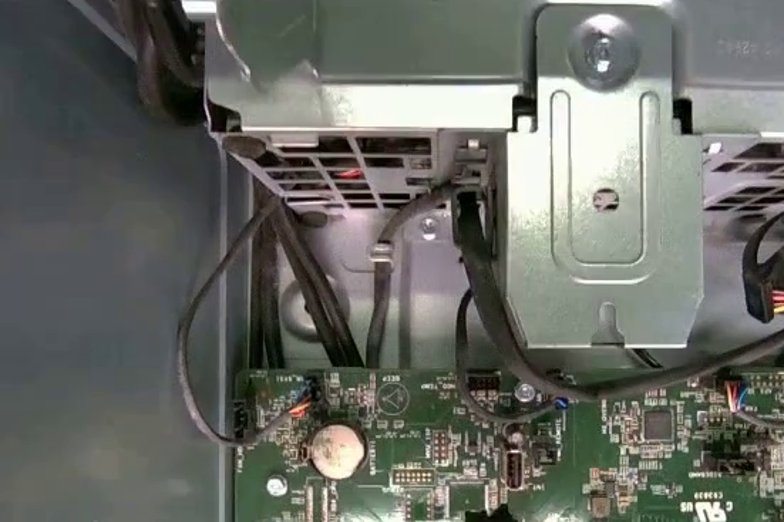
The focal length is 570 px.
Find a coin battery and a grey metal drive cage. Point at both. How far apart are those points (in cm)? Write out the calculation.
Coin battery: pixel (339, 444), depth ≈ 20.8 cm
Grey metal drive cage: pixel (604, 192), depth ≈ 13.7 cm
Offset in the image plane ≈ 10.9 cm
Depth offset = 20.8 − 13.7 = 7.1 cm
Distance = √(offset in the image plane² + depth offset²) = √(10.9² + 7.1²) = 13.0 cm
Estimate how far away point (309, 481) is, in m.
0.214
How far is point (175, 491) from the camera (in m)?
0.172
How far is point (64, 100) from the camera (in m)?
0.122
